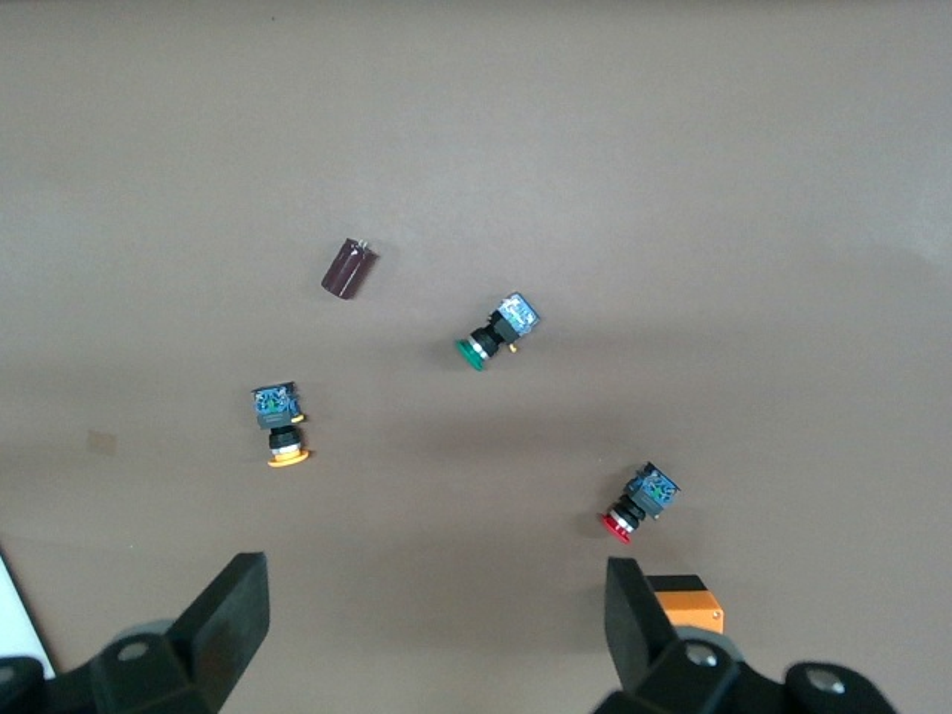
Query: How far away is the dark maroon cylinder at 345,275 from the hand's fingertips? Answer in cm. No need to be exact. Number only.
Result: 41
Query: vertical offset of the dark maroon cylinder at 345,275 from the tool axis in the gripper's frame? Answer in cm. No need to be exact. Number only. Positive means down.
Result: -9
